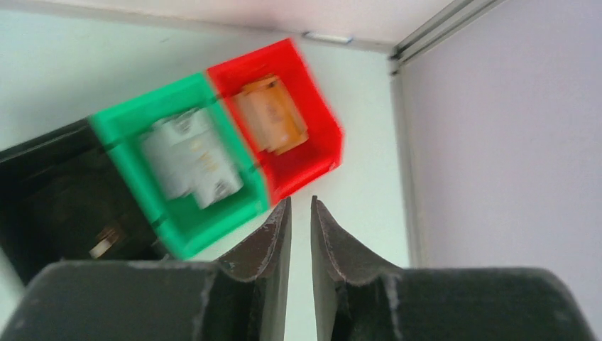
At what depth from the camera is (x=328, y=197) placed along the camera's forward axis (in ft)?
1.527

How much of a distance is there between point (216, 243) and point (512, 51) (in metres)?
0.446

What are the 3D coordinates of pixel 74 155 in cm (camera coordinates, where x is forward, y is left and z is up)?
(33.6, 25.4, 1.6)

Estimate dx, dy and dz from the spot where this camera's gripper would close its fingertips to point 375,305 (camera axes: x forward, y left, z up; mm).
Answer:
(-113, -10, 0)

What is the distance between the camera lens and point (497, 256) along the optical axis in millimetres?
412

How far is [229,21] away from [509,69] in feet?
1.236

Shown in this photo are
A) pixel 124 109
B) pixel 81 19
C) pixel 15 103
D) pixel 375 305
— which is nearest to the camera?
pixel 375 305

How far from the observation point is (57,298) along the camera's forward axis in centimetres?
3.1

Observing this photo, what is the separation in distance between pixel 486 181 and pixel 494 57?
16.6 centimetres

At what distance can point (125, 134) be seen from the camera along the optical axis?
0.341 m

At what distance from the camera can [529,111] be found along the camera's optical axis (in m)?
0.364

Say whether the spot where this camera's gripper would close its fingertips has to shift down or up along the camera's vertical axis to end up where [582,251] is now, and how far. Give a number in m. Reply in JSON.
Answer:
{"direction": "down", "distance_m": 0.069}

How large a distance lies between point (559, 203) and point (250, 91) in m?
0.403

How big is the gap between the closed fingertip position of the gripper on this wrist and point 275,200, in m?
0.247

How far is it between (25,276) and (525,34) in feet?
1.940

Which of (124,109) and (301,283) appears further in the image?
(301,283)

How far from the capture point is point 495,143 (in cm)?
40.6

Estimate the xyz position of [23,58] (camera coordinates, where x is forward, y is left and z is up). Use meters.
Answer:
(0.346, 0.320, 0.128)

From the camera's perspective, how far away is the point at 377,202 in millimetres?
494

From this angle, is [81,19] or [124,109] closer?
[124,109]

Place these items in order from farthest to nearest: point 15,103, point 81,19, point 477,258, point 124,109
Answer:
point 477,258 → point 81,19 → point 15,103 → point 124,109

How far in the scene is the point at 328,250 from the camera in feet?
0.279

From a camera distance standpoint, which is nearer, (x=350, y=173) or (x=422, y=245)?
(x=350, y=173)

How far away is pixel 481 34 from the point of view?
41.5 cm

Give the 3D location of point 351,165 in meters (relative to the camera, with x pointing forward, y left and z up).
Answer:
(0.486, -0.076, 0.009)

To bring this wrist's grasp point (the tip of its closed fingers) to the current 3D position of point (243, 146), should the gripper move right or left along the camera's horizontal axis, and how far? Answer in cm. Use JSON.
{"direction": "left", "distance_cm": 6.6}

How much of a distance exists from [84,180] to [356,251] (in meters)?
0.364
